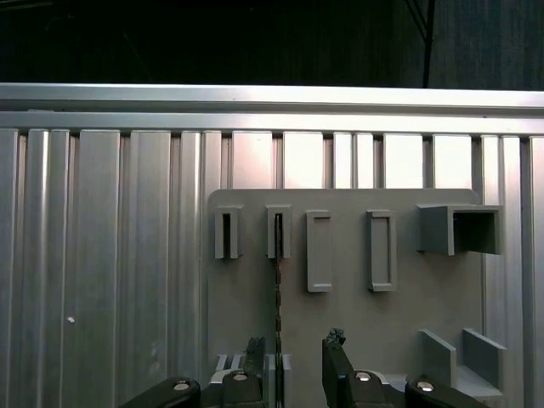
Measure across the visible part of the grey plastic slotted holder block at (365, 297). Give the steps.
Physical size ≈ 21.0 cm
Edge pixels: (208, 299), (481, 297)
Size in pixels = √((481 - 208)² + (299 - 297)²) = 273 px
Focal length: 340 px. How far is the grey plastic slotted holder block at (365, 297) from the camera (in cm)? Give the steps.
Depth = focal length × physical size / size in pixels = 340 × 21.0 / 273 = 26.2 cm
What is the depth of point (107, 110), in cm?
26.3
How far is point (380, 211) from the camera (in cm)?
24.6
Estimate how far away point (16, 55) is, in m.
1.09
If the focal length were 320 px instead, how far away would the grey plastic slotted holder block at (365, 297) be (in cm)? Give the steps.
Depth = focal length × physical size / size in pixels = 320 × 21.0 / 273 = 24.6 cm
